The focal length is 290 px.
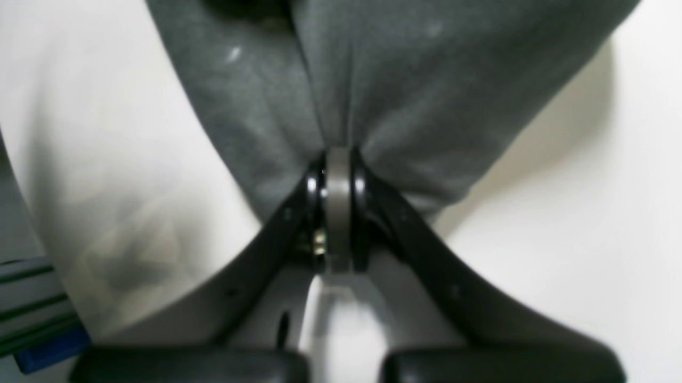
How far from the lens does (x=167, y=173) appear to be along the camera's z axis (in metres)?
0.147

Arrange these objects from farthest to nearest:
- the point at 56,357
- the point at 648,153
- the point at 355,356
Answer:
1. the point at 56,357
2. the point at 355,356
3. the point at 648,153

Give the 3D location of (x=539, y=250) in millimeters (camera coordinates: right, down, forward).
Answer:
(73, 22, 107)

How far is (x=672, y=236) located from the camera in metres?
0.095

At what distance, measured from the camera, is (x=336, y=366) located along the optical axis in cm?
13.5

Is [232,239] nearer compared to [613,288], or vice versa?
[613,288]

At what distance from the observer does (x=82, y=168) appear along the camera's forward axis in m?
0.161

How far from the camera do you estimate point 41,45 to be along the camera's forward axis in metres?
0.162

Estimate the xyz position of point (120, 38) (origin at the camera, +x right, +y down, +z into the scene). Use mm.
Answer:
(-114, -79, 148)

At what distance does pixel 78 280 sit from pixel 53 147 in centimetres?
8.0

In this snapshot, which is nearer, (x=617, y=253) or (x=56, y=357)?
(x=617, y=253)

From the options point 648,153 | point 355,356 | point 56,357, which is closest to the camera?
point 648,153

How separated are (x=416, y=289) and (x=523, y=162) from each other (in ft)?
0.241

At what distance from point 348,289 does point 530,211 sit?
8.0 cm

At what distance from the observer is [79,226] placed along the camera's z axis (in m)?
0.166

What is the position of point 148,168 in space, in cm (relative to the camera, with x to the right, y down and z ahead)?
(-10.0, -1.2, 15.0)

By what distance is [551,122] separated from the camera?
10.3 cm

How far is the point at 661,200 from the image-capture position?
0.095 metres

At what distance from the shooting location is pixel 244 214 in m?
0.140

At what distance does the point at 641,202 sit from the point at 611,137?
24mm

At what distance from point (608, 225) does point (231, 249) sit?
0.505 ft

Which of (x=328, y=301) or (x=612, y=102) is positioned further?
(x=328, y=301)

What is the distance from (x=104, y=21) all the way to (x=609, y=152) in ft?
0.767
